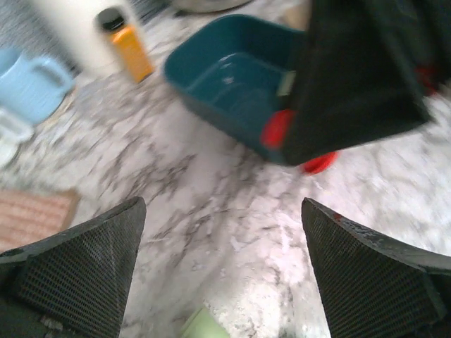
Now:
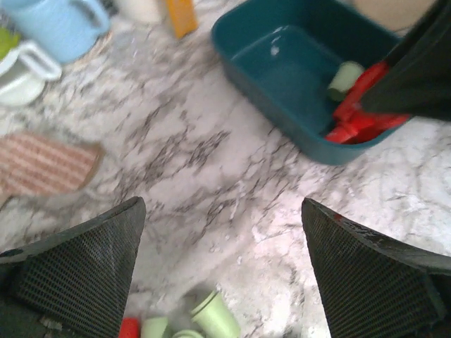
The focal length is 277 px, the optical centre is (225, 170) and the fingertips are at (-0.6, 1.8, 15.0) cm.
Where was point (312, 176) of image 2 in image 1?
[280, 178]
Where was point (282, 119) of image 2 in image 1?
[242, 132]
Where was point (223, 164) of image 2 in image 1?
[194, 184]
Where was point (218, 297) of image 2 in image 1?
[206, 312]
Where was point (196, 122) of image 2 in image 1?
[163, 152]
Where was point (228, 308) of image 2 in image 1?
[219, 323]
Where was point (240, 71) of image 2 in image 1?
[197, 99]
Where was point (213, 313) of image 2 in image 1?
[202, 329]
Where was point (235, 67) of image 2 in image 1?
[192, 96]
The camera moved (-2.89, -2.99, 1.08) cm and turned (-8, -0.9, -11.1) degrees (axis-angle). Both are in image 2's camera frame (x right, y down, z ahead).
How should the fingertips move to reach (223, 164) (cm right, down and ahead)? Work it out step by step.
In image 1: (194, 184)
Lens distortion: small
With the camera's turn undone = (194, 184) rotated by (8, 0.9, 11.1) degrees = (200, 140)
Parallax in y = 140 − 164 = -24 px
Pixels from centre = 140 − 170 = -30 px
Depth = (focal length × move down − pixels from centre × move ahead) ÷ parallax = (277 × (-2.99) − (-30) × 1.08) ÷ (-24) = (-828.23 − (-32.4)) ÷ (-24) = -795.83 ÷ (-24) = 33.2 cm
Right of the camera = (x − centre x) × depth ÷ focal length = (223 − 225) × 33.2 ÷ 277 = -0.2 cm
Down from the camera = (y − centre y) × depth ÷ focal length = (164 − 170) × 33.2 ÷ 277 = -0.7 cm
Offset = (right, down, depth) − fingertips = (-0.2, -0.7, 33.2) − (-0.6, 1.8, 15.0) = (0.4, -2.5, 18.2) cm
Between the fingers? no
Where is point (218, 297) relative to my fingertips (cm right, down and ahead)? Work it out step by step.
In image 1: (206, 312)
Lens distortion: small
With the camera's turn undone = (206, 312) rotated by (8, 0.9, 11.1) degrees = (190, 261)
Parallax in y = 261 − 297 = -36 px
Pixels from centre = 261 − 170 = 91 px
Depth = (focal length × move down − pixels from centre × move ahead) ÷ parallax = (277 × (-2.99) − 91 × 1.08) ÷ (-36) = (-828.23 − 98.28) ÷ (-36) = -926.51 ÷ (-36) = 25.7 cm
Right of the camera = (x − centre x) × depth ÷ focal length = (218 − 225) × 25.7 ÷ 277 = -0.6 cm
Down from the camera = (y − centre y) × depth ÷ focal length = (297 − 170) × 25.7 ÷ 277 = 11.8 cm
Offset = (right, down, depth) − fingertips = (-0.6, 11.8, 25.7) − (-0.6, 1.8, 15.0) = (0.0, 10.0, 10.7) cm
Between the fingers? no
